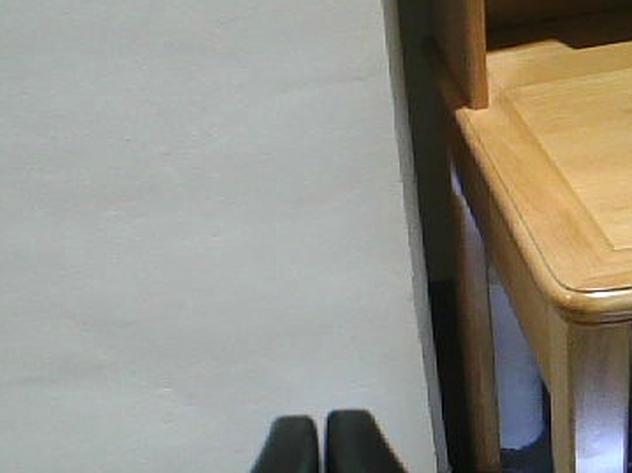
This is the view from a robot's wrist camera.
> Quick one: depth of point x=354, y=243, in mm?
798 mm
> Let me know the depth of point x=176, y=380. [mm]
858 mm
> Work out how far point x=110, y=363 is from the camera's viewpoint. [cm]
84.2 cm
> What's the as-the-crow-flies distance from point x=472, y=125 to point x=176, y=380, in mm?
378 mm
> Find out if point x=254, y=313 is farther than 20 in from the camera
Yes
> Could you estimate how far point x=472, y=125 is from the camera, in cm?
73.0 cm
